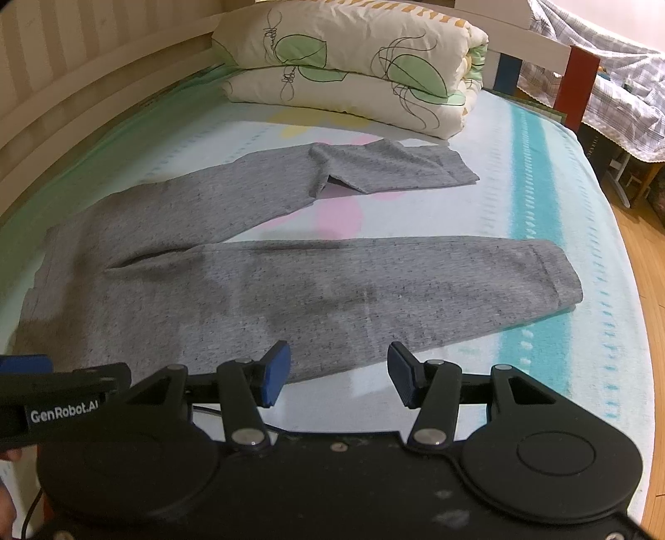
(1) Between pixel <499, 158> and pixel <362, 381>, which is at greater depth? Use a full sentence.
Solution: When pixel <499, 158> and pixel <362, 381> are compared by camera distance, the farther is pixel <499, 158>.
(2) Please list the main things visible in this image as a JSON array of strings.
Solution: ["grey trousers", "bed with a pastel-patterned cover", "folded leaf-print bedding", "black gripper", "bed rail", "checked cloth", "wooden floor"]
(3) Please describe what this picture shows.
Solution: A black gripper with two jaws is held over a bed on which a pair of grey trousers is laid out, with folded leaf-patterned bedding at the far end.
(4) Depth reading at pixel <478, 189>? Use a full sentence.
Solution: The distance between the camera and pixel <478, 189> comes out to 0.530 m.
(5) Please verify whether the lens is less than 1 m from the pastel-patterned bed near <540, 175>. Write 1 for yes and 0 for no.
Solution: 1
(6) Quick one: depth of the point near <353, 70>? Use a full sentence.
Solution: The picture puts the point near <353, 70> at a depth of 0.594 m.
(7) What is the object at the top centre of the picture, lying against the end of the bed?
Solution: Folded bedding with a leaf print
